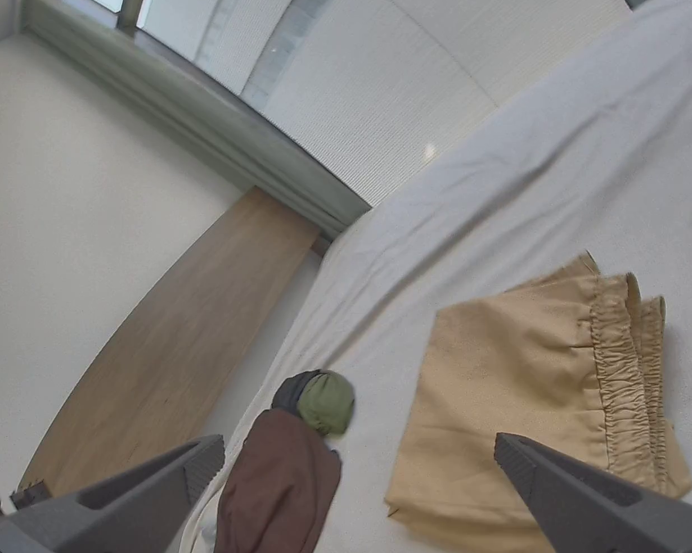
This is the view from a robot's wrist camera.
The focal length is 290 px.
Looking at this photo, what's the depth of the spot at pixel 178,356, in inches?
About 33.4 in from the camera.

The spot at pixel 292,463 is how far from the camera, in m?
The spot at pixel 292,463 sits about 0.394 m away.

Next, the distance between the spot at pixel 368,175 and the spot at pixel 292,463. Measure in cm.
Somewhere around 116.1 cm.

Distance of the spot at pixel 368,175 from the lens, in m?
About 1.271 m.

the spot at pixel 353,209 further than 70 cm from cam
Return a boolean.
True

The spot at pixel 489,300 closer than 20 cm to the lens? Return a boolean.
False

